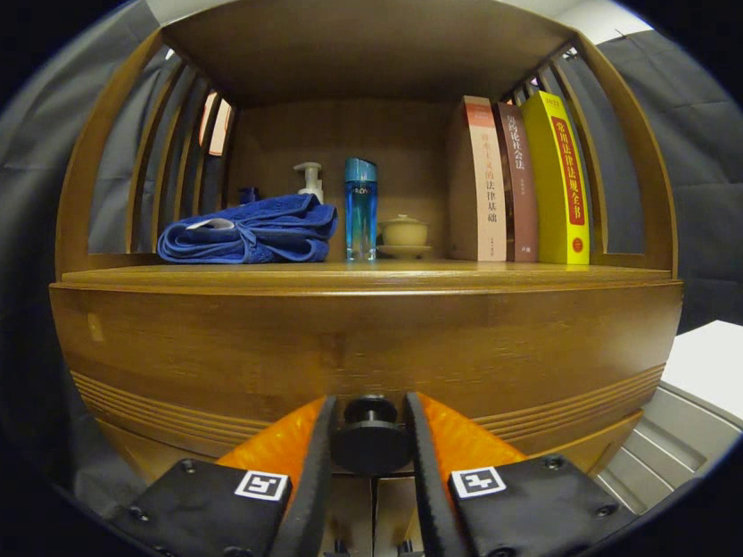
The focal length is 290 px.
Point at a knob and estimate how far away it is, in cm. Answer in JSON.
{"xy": [369, 437], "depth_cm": 10.7}
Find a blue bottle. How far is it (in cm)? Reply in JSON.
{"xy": [361, 208], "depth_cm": 46.1}
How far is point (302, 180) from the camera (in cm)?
50.6
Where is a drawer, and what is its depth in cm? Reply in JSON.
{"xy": [359, 353], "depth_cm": 14.6}
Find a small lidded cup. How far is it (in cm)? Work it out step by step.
Position in the image: (404, 233)
Opposite edges: (379, 236), (427, 236)
Size in the image = 427 - 379 = 48 px
Actual size: about 7.6 cm
Distance from the camera = focal length * actual size / size in the image = 290 * 7.6 / 48 = 45.9 cm
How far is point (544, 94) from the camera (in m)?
0.26
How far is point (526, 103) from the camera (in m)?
0.30
